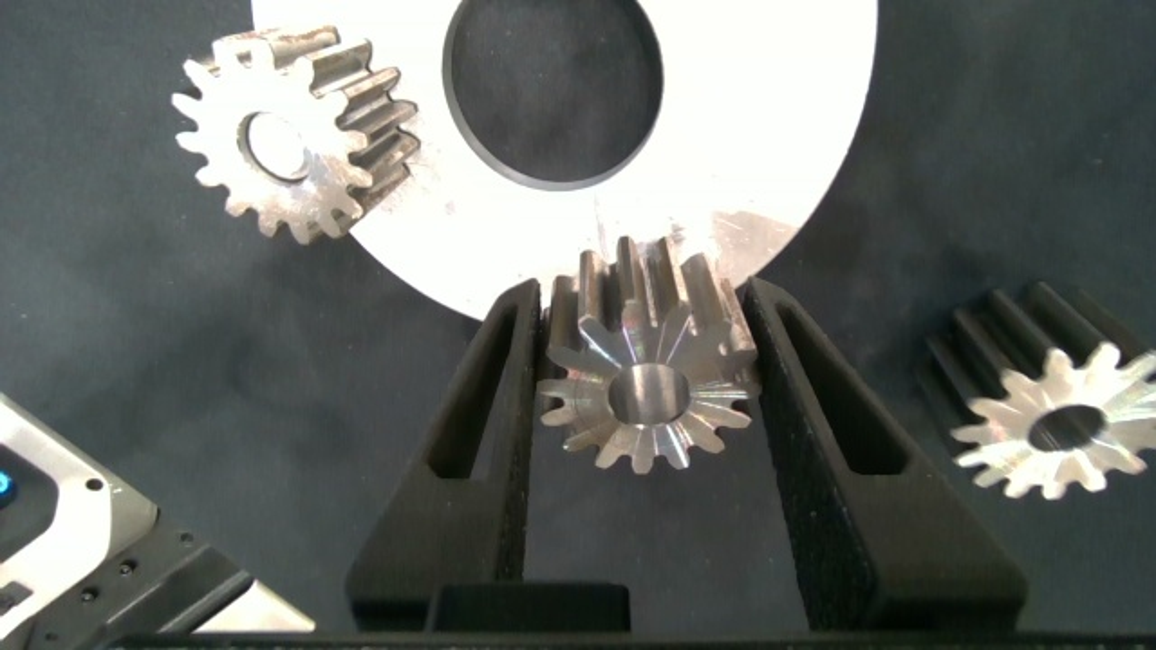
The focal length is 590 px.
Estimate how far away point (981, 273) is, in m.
0.154
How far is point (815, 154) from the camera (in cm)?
13.5
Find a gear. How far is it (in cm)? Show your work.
Pixel: (302, 143)
Edge pixels: (224, 184), (371, 54)
Size in pixels = sqrt((371 - 224)**2 + (184 - 54)**2) = 196 px
Real size ~ 4.3 cm
Distance = focal length * real size / size in pixels = 590 * 4.3 / 196 = 12.9 cm
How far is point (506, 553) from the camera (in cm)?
7.3
